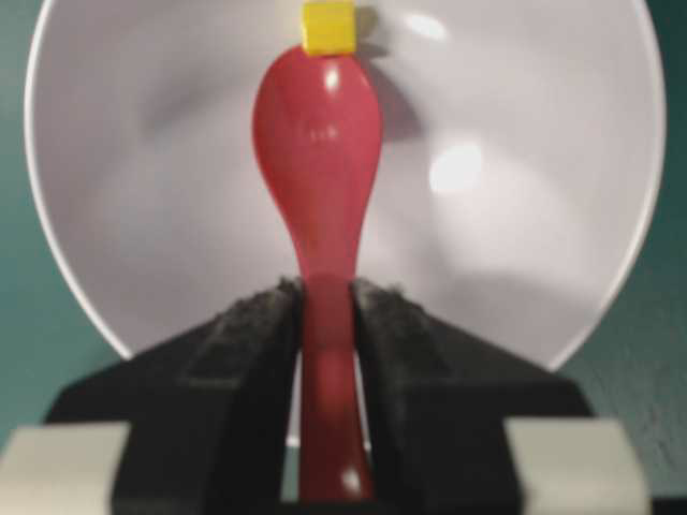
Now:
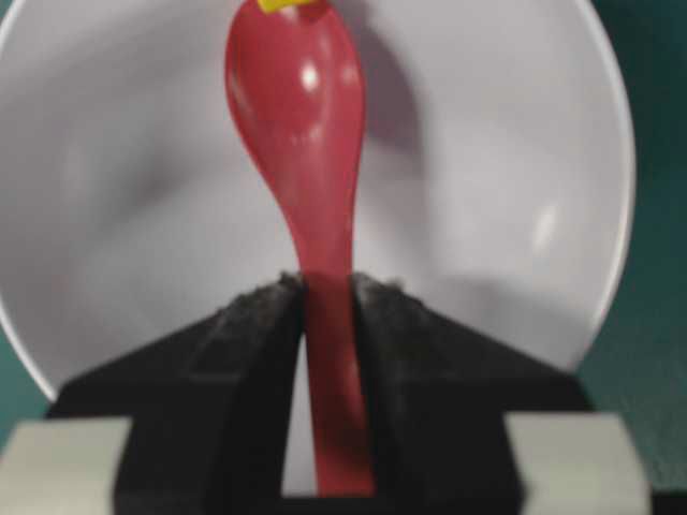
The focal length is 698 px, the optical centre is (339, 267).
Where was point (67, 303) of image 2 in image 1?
[110, 235]
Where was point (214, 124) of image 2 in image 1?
[249, 61]
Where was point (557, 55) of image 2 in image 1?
[598, 18]
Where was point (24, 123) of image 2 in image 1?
[70, 61]
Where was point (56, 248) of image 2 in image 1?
[99, 182]
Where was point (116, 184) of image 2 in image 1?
[154, 119]
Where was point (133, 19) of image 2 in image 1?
out of view
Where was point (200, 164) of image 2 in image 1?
[234, 100]
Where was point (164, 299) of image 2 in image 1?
[199, 232]
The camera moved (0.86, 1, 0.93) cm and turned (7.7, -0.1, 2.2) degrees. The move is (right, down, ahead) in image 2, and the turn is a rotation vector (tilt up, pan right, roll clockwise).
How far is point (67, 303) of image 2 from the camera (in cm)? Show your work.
Same point in image 1: (110, 235)
Lens distortion: small
With the camera's turn undone = (110, 235) rotated by (-7.7, 0.1, -2.2) degrees = (111, 338)
Parallax in x = 111 − 67 = 44 px
Pixels from centre = 111 − 339 = -228 px
Depth = (focal length × move right − pixels from centre × move ahead) ÷ parallax = (698 × 0.86 − (-228) × 0.93) ÷ 44 = (600.28 − (-212.04)) ÷ 44 = 812.32 ÷ 44 = 18.5 cm
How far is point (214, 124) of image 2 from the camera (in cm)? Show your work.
Same point in image 1: (249, 61)
Lens distortion: small
With the camera's turn undone = (249, 61) rotated by (-7.7, 0.1, -2.2) degrees = (247, 163)
Parallax in y = 163 − 124 = 39 px
Pixels from centre = 163 − 267 = -104 px
Depth = (focal length × move down − pixels from centre × move ahead) ÷ parallax = (698 × 1 − (-104) × 0.93) ÷ 39 = (698 − (-96.72)) ÷ 39 = 794.72 ÷ 39 = 20.4 cm
